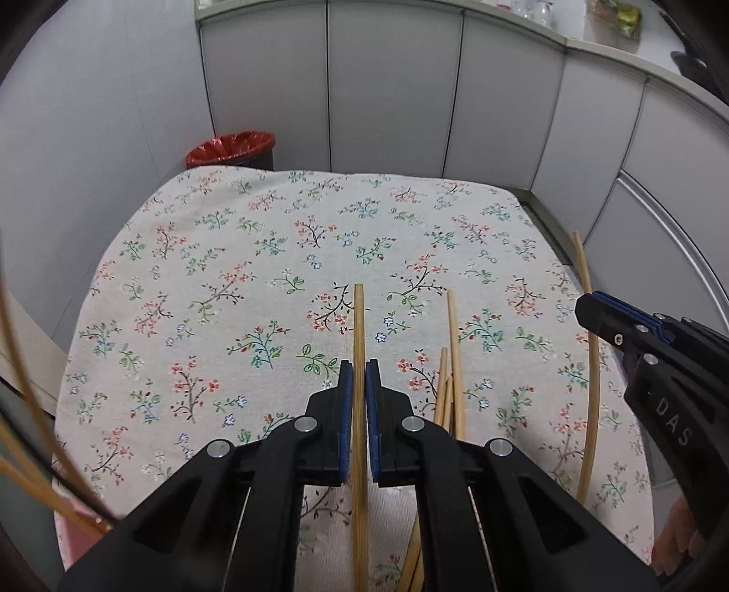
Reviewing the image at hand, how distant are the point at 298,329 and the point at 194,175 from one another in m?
0.340

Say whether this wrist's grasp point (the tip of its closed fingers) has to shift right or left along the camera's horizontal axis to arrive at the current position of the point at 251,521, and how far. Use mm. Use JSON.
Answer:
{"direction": "left", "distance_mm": 23}

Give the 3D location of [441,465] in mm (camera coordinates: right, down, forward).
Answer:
(21, 42, 61)

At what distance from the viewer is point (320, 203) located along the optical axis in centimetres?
35.8

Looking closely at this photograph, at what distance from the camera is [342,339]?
0.235 meters

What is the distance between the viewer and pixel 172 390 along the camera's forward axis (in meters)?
0.195

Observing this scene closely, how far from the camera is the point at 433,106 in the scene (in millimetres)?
712

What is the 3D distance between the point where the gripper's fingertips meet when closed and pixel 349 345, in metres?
0.102

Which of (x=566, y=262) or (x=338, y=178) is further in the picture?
(x=566, y=262)

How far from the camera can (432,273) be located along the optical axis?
11.17 inches

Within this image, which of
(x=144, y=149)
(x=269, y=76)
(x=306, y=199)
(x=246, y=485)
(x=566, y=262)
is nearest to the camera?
(x=246, y=485)

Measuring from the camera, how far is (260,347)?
22.8 centimetres

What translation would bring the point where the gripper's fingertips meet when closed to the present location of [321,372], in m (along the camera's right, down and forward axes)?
(-0.030, 0.021, 0.086)

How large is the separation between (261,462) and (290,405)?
144 mm

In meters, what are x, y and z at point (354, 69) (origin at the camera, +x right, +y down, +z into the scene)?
(-0.015, -0.681, 0.619)

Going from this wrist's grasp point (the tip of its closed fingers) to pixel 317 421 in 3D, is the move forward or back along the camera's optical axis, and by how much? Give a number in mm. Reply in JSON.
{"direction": "back", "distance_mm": 51}

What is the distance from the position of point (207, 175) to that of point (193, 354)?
0.302 metres

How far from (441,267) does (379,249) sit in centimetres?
7.1

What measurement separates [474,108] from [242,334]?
94.2 centimetres

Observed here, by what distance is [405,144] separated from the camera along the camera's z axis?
0.822 m

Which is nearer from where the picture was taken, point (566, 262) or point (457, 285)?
point (457, 285)

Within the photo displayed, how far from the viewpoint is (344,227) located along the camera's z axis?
0.326 m

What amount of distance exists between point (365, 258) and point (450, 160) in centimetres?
79.3

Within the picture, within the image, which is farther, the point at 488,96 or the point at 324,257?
the point at 488,96

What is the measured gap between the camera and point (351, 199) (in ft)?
1.197

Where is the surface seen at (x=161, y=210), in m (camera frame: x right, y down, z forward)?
(-0.285, -0.131, 0.317)

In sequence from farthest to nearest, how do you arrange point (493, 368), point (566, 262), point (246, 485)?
point (566, 262), point (493, 368), point (246, 485)
